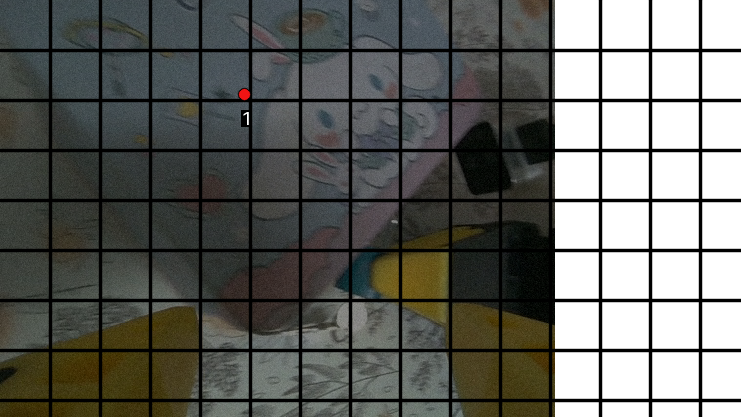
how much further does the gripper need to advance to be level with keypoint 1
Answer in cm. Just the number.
6.1
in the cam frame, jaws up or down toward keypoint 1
up
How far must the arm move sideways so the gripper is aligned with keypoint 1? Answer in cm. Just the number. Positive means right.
-2.6
